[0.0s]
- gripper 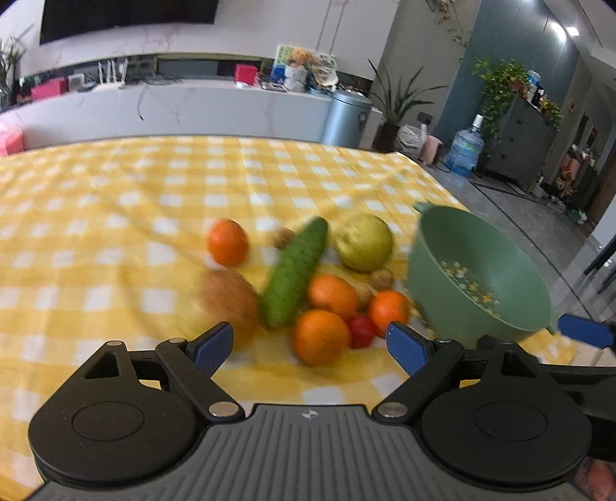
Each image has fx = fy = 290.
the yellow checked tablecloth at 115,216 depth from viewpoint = 29.0 cm
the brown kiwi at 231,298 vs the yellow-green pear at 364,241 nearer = The brown kiwi
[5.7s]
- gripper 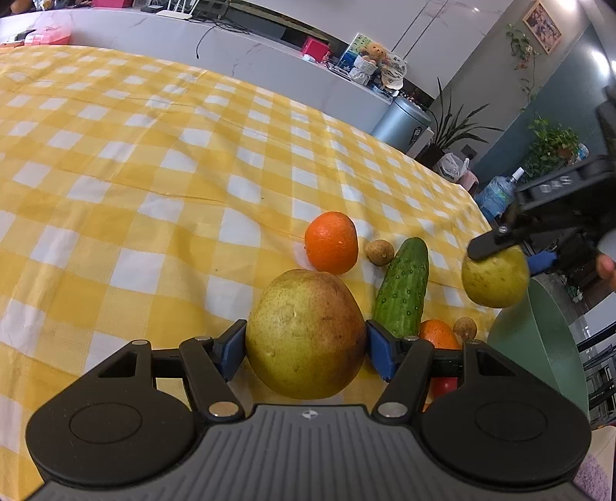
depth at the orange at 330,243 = 20.4 cm
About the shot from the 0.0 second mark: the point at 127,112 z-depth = 124.4 cm
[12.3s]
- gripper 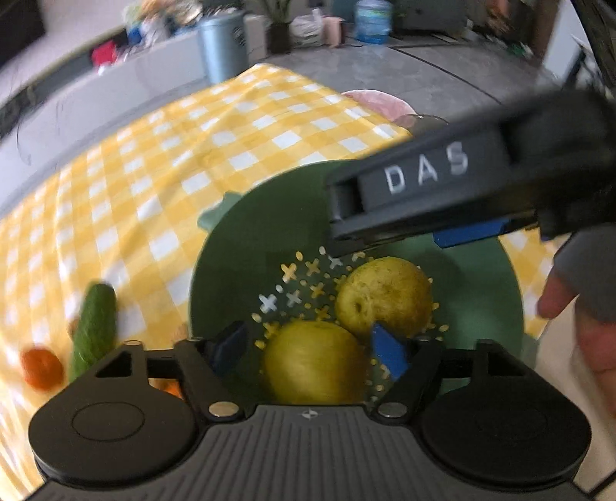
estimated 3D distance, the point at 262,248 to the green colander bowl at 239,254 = 2.3 cm
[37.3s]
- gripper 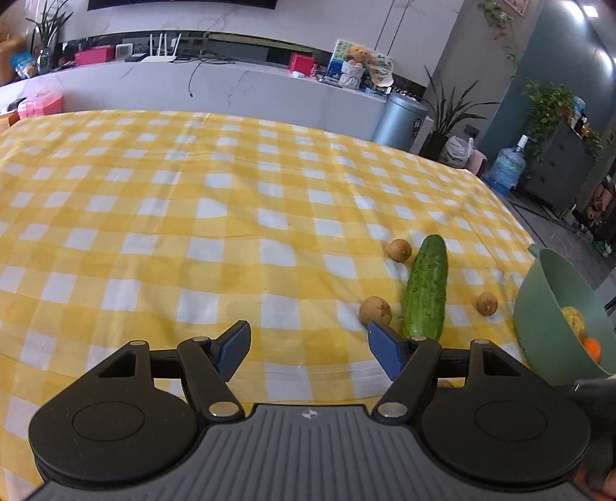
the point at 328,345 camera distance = 20.4 cm
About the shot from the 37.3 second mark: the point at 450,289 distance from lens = 29.0 cm
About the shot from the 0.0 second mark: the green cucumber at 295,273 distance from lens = 25.1 cm
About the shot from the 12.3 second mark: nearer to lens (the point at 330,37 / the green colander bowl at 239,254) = The green colander bowl at 239,254
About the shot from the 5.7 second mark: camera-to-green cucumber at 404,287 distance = 21.1 cm
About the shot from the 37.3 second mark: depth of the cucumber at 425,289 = 22.7 cm
